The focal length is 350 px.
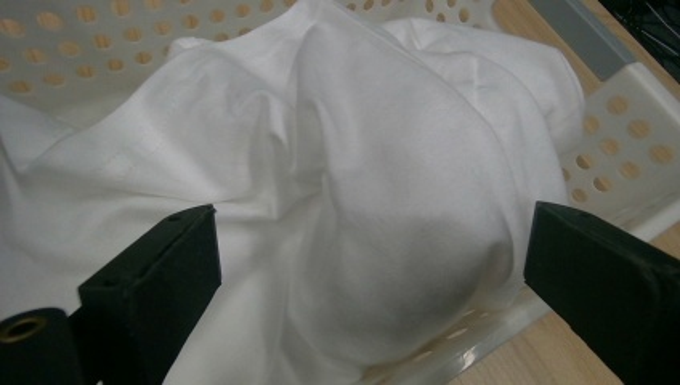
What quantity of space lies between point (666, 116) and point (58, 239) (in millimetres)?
254

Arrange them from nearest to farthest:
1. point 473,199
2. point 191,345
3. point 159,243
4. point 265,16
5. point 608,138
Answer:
point 159,243 < point 473,199 < point 191,345 < point 608,138 < point 265,16

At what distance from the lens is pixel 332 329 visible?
0.11m

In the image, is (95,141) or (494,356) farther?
(494,356)

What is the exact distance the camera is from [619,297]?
0.06 meters

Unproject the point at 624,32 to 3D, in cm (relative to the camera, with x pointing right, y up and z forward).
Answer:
(26.0, 14.5, 31.6)

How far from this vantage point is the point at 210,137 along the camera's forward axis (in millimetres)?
131

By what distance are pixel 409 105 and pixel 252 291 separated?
0.09 metres

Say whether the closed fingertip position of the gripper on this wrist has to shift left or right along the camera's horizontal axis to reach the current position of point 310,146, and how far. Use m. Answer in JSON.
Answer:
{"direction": "left", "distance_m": 0.019}

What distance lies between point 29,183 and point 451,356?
0.15 meters

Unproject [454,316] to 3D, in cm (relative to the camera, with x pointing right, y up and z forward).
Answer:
(3.5, -3.8, 10.5)

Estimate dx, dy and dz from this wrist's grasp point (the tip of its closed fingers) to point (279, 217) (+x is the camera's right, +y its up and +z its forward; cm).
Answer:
(-3.2, -0.3, 2.6)

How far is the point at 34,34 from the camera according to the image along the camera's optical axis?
16.2 cm

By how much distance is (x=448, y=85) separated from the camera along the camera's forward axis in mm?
113

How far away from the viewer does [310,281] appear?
0.368 ft

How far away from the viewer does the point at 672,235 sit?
0.770 ft

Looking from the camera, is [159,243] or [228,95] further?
[228,95]

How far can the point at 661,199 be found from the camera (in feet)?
0.52

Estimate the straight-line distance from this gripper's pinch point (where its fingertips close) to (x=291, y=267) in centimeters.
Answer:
4.5

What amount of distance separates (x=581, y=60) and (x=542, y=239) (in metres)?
0.15

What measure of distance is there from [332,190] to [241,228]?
0.159 feet

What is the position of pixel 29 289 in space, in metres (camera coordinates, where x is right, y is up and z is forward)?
(-0.091, -0.028, 0.101)

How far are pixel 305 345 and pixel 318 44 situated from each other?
0.368ft

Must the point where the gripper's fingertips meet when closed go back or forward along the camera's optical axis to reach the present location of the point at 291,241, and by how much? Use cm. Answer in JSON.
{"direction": "forward", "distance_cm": 2.8}

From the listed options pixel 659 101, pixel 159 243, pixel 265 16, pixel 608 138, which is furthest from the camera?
pixel 265 16

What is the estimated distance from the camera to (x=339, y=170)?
0.10m

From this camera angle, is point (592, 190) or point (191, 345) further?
point (592, 190)
